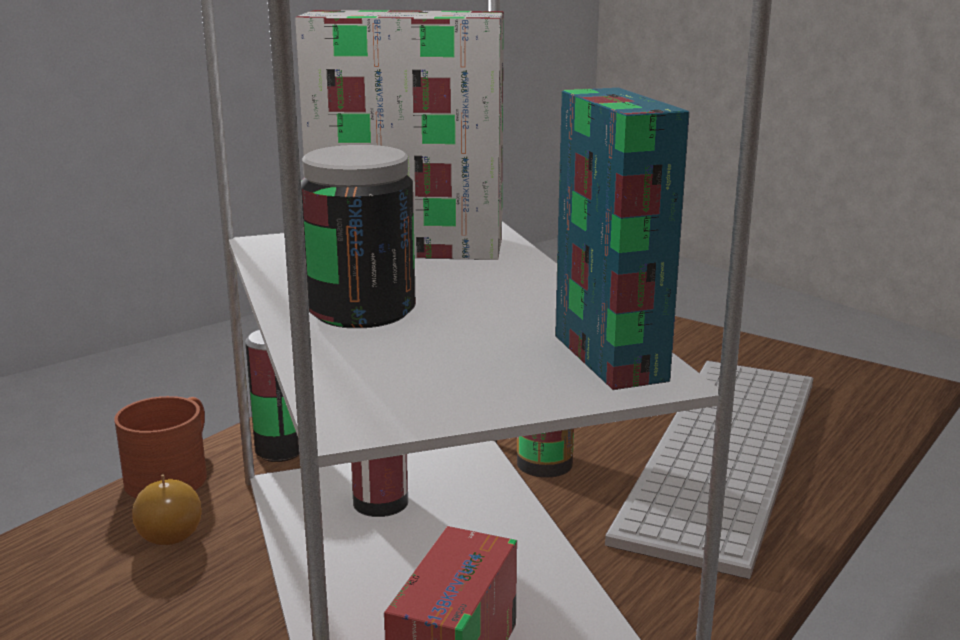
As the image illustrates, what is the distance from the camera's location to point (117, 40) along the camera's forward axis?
326.9 cm

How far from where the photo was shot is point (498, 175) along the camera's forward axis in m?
0.875

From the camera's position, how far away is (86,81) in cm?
324.3

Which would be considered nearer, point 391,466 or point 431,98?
point 431,98

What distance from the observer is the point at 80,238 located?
3.367 meters

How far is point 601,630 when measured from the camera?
0.826 meters

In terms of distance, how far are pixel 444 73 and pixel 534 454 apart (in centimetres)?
40.7

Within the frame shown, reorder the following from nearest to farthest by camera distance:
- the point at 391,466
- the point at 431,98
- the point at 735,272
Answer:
the point at 735,272
the point at 431,98
the point at 391,466

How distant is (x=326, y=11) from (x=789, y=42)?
333.3cm

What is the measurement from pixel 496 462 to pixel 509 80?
3.455 meters

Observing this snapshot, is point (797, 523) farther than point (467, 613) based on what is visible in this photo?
Yes

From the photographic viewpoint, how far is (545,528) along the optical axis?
964mm

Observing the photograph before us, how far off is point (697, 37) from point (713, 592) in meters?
3.797

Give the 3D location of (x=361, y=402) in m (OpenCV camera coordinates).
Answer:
(-0.072, 0.050, 0.637)

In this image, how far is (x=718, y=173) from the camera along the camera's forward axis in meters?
4.259

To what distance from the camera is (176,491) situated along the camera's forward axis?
937mm

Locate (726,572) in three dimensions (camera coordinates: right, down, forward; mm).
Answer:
(214, 219, 907)
